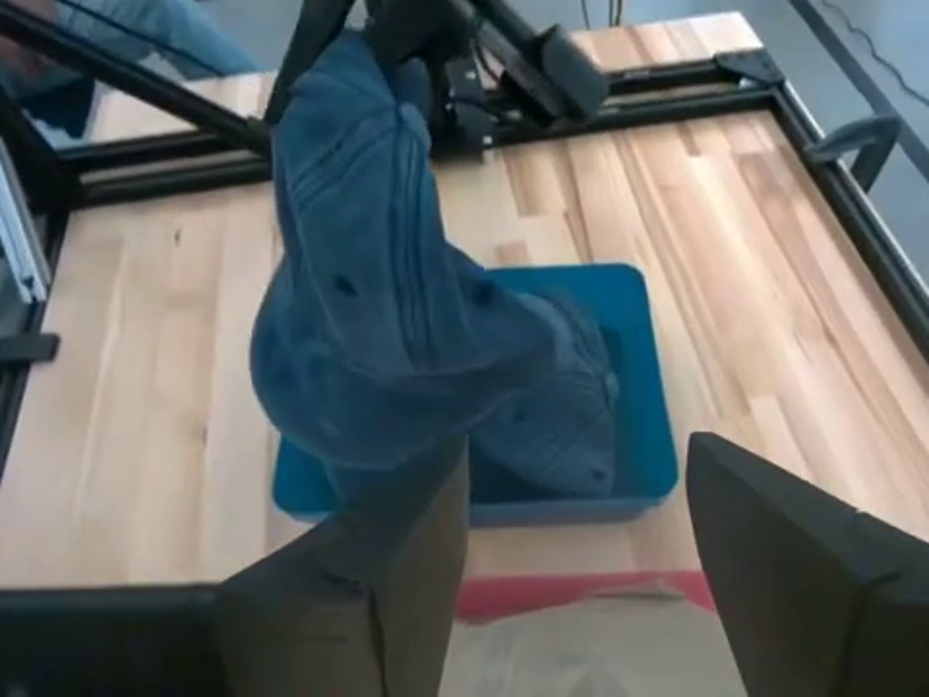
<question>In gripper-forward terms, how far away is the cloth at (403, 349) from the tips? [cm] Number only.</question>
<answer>13.7</answer>
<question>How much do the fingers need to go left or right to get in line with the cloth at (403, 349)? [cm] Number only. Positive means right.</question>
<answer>-5.8</answer>
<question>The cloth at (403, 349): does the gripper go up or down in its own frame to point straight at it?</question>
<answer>down</answer>
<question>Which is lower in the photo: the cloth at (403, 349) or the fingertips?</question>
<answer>the fingertips</answer>
